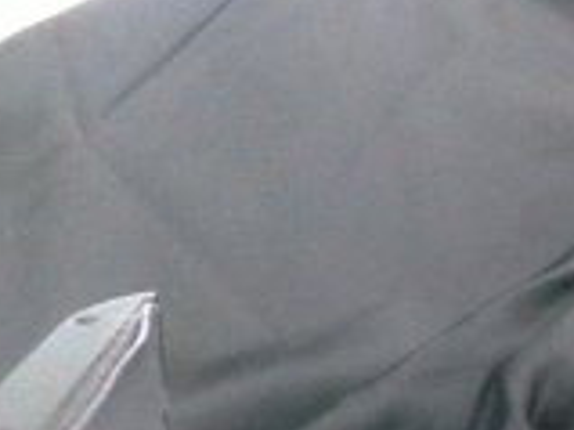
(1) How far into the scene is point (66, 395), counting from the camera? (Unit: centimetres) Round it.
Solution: 8
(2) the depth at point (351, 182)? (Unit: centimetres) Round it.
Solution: 19
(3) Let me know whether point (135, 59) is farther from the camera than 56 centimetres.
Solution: no
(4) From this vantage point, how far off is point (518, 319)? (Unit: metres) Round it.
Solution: 0.16
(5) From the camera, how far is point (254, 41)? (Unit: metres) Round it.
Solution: 0.24
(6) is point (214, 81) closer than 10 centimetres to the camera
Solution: no
